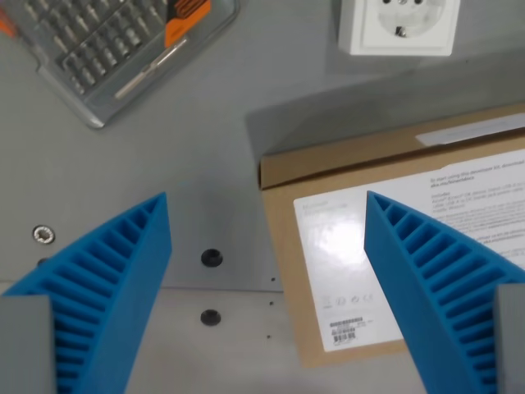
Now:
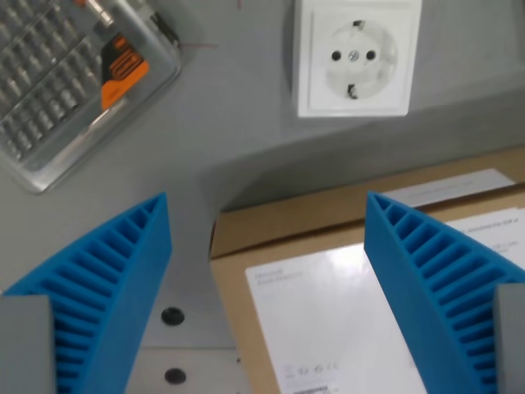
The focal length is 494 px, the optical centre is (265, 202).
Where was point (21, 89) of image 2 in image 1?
[89, 26]
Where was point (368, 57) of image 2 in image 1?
[416, 2]
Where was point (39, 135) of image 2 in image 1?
[103, 71]
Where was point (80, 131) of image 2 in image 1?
[142, 69]
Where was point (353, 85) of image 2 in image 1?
[401, 27]
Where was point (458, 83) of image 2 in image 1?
[492, 34]
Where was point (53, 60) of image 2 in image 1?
[121, 0]
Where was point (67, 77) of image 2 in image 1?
[132, 16]
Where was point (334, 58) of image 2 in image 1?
[384, 1]
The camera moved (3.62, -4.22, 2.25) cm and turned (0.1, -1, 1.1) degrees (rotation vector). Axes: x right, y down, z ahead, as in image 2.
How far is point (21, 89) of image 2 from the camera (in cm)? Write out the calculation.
Match in image 1: (89, 26)
Lens distortion: small
With the camera's turn undone = (89, 26) rotated by (-0.1, 1, -1.1) degrees = (95, 31)
Disparity in x = 95 - 21 = 74 px
Pixels from centre = 95 - 265 = -170 px
Depth = (focal length · move right - pixels from centre · move ahead) / disparity = (494 · 3.62 - (-170) · 2.25) / 74 = (1788.28 - (-382.5)) / 74 = 2170.78 / 74 = 29.3 cm
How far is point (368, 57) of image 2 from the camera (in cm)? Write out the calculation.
Match in image 1: (416, 2)
Lens distortion: small
With the camera's turn undone = (416, 2) rotated by (-0.1, 1, -1.1) degrees = (421, -1)
Disparity in y = -1 - 57 = -58 px
Pixels from centre = -1 - 202 = -203 px
Depth = (focal length · move down - pixels from centre · move ahead) / disparity = (494 · (-4.22) - (-203) · 2.25) / (-58) = (-2084.68 - (-456.75)) / (-58) = -1627.93 / (-58) = 28.1 cm
